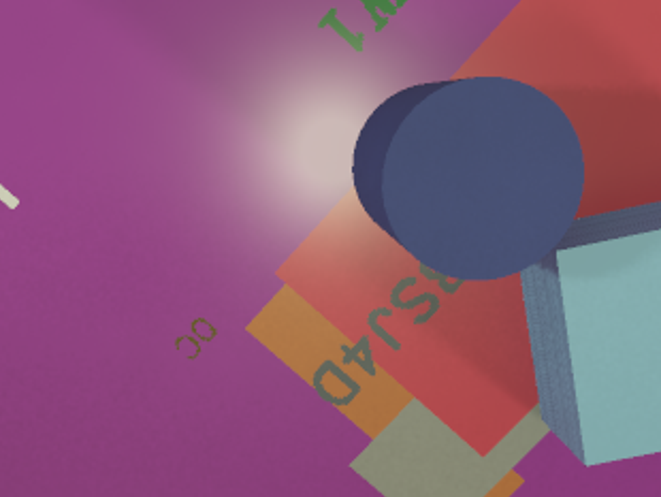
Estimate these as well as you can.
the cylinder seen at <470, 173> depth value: 198 millimeters.
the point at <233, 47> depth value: 243 millimeters.
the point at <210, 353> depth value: 252 millimeters.
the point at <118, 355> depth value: 250 millimeters.
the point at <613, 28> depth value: 250 millimeters.
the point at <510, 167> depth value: 198 millimeters.
